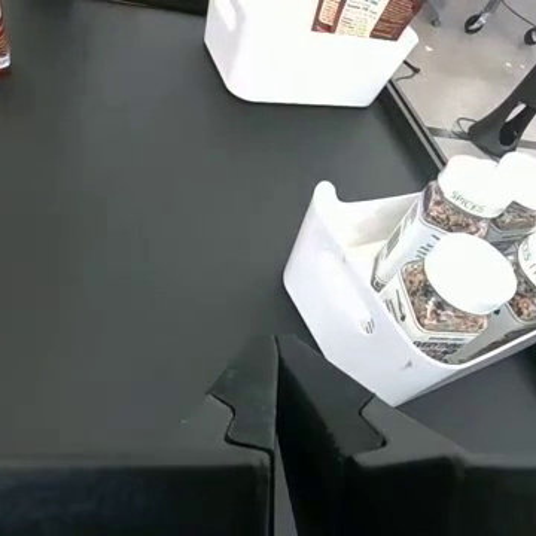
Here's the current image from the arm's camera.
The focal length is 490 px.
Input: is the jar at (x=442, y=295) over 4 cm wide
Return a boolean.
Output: True
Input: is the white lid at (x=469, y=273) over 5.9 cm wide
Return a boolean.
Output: False
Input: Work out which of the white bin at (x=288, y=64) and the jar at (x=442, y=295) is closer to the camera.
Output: The jar.
